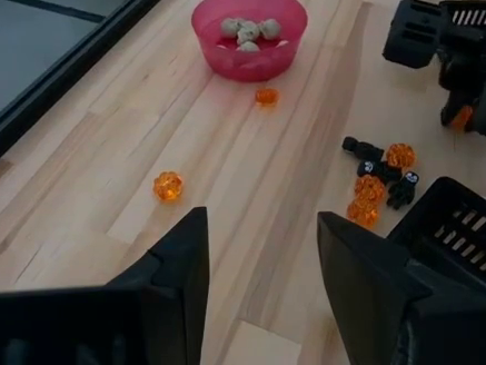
Is a small cleared corner of the counter enough for the orange bead at x=167, y=188 if it's enough for the pink bowl at x=251, y=3?
Yes.
If a gripper is opened to exactly fit the orange bead at x=167, y=188 and then used on the pink bowl at x=251, y=3, would the opening be too wide or too narrow?
Too narrow.
To centre the orange bead at x=167, y=188 in the photo, should the camera be panned left or right?
Left.
From the viewpoint of someone looking out from the camera, is the basket at x=459, y=236 on their right or left?
Right.
